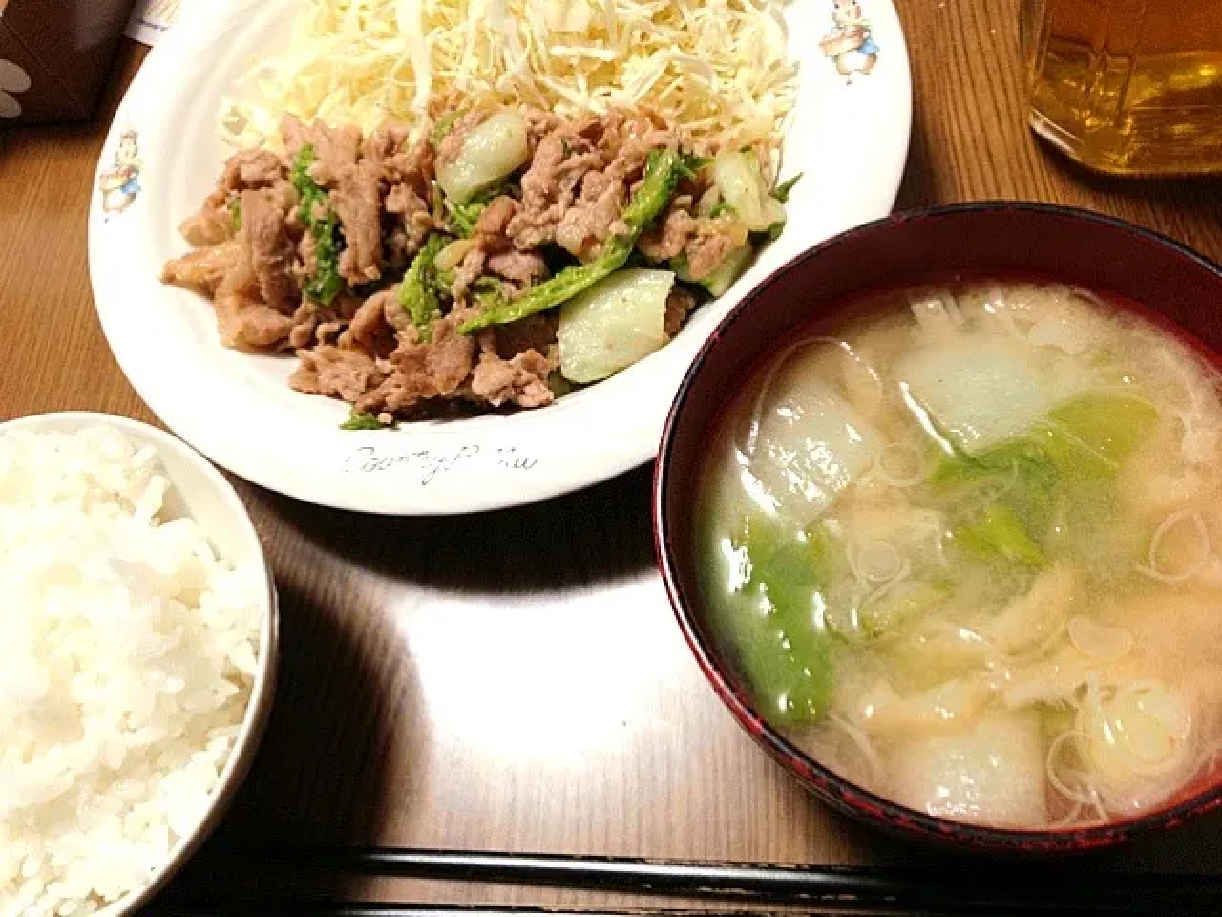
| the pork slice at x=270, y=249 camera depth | 45 cm |
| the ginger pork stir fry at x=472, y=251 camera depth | 44 cm |
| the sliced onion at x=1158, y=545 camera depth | 34 cm |
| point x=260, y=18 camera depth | 50 cm |
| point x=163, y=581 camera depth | 38 cm |
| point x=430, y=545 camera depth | 42 cm |
